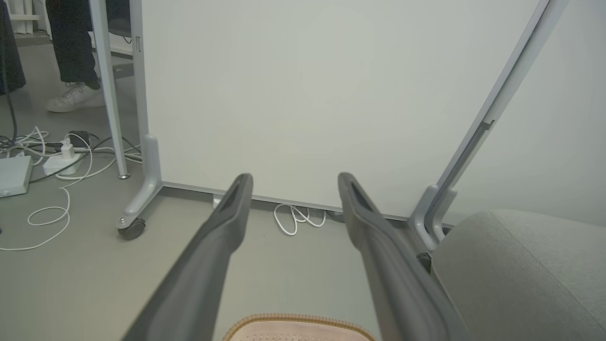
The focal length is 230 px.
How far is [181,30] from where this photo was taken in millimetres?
563

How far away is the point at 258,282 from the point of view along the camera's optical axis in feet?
2.062

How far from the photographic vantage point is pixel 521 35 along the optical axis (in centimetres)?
59.3

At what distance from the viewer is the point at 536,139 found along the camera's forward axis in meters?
0.751

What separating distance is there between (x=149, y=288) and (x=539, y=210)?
1.401 metres

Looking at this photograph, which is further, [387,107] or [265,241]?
[265,241]

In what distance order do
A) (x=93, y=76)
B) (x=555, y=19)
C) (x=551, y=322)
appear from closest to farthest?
(x=551, y=322)
(x=555, y=19)
(x=93, y=76)

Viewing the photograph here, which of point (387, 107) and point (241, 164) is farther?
point (241, 164)

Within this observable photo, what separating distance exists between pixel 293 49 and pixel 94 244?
0.755 m

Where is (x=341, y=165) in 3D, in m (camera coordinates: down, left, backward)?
(0.008, -0.126, -0.775)

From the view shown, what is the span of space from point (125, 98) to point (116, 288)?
60.77 inches

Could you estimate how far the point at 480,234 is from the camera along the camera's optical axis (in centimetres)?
54.1

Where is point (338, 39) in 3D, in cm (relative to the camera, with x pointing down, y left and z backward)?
(-31.5, -8.9, -58.8)

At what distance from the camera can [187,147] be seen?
2.364 ft

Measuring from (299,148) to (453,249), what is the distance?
0.508m

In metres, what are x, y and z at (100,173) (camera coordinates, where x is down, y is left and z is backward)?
(0.040, 0.779, -0.859)

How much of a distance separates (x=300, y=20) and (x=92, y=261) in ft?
2.662

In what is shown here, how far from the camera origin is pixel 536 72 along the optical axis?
64.2 cm

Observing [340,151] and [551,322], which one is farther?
[340,151]

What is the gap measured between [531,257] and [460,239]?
0.159 m

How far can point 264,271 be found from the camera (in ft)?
2.173

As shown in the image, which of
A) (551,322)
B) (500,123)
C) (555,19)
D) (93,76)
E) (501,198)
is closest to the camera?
(551,322)

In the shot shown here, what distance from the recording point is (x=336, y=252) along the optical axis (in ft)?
2.565
